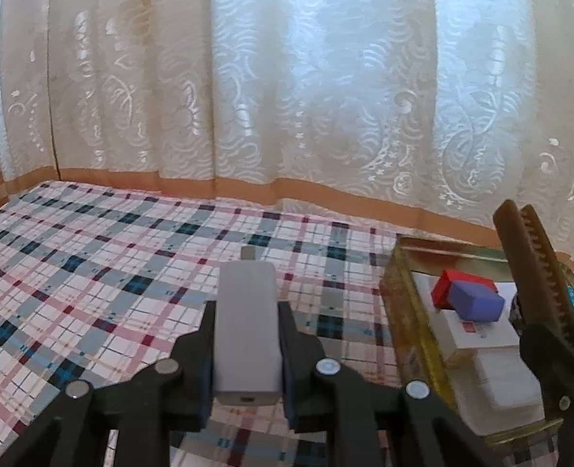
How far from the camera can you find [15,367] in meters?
0.128

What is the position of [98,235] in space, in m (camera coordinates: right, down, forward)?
(-0.214, 0.002, 0.289)

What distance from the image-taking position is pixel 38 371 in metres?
0.134

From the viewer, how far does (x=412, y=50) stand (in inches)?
10.01

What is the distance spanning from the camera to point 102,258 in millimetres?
257

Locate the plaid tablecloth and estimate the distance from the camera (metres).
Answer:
(63, 307), 0.191 metres

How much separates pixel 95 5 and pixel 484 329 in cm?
57.5

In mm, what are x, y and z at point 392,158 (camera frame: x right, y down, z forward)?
(130, -90, 337)

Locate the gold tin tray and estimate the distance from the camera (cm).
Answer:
(411, 293), 20.0 cm

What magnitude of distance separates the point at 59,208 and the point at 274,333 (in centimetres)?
41.1

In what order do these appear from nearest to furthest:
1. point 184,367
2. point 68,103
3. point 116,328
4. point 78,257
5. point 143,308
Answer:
point 184,367
point 116,328
point 143,308
point 78,257
point 68,103

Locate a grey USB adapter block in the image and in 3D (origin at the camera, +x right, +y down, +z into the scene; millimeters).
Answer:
(248, 331), at (-12, 31, 89)

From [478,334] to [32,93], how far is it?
26.27 inches

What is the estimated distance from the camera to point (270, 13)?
0.898 ft

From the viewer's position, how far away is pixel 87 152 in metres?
0.384

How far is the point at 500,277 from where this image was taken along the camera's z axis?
280 mm

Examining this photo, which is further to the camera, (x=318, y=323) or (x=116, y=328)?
(x=318, y=323)

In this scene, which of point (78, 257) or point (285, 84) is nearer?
point (78, 257)

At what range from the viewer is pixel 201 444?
0.129m

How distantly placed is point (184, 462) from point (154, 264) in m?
0.190
